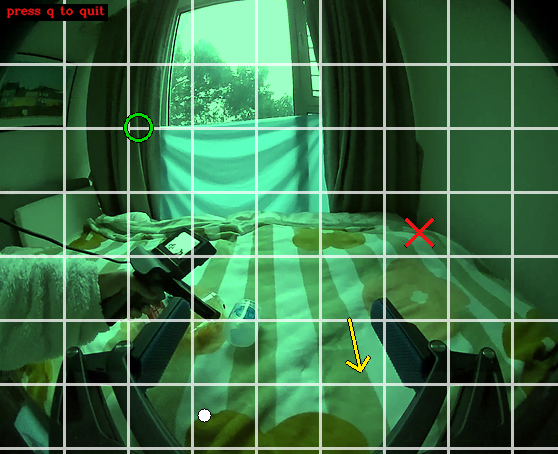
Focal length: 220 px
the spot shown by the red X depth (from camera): 62.7 centimeters
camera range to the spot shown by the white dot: 20.2 centimeters
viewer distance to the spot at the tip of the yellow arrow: 27.4 centimeters
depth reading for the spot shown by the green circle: 92.0 centimeters
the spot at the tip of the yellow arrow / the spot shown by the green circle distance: 142.2 centimeters
